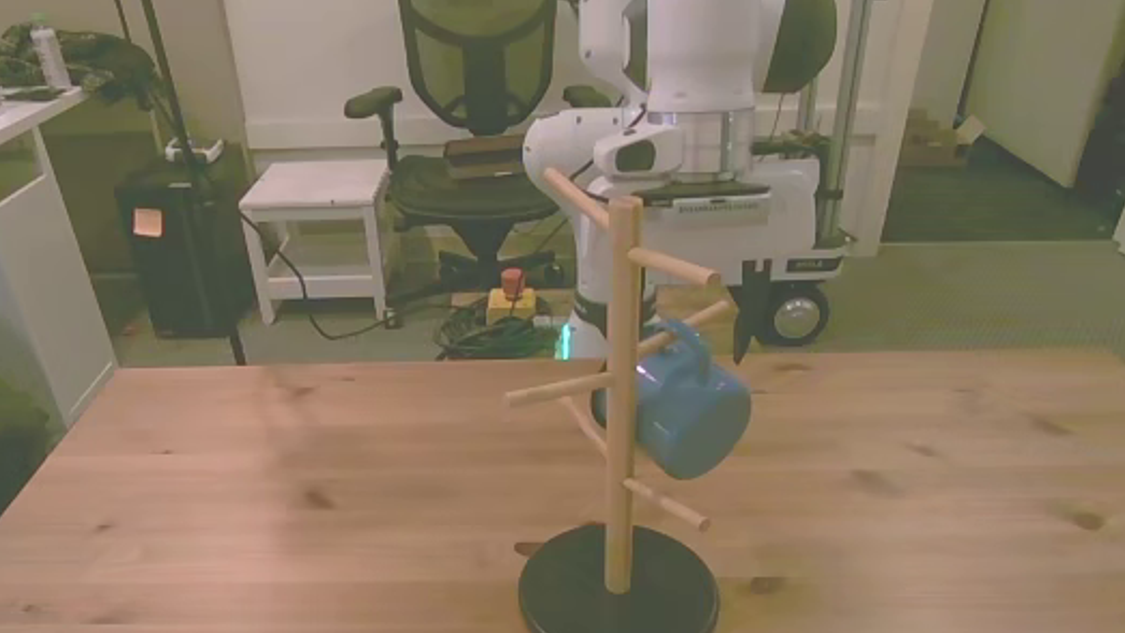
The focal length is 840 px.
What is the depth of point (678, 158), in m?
0.669
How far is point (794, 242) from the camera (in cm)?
71.8
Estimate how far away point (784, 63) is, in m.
0.716
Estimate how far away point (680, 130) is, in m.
0.662
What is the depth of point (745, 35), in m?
0.632
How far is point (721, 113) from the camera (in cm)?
65.1
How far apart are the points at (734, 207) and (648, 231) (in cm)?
7.4
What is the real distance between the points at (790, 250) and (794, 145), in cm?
8.6
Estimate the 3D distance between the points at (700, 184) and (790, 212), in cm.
8.6
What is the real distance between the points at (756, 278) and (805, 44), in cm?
19.6
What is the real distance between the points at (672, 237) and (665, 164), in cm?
6.7
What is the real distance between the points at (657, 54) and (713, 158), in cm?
9.2
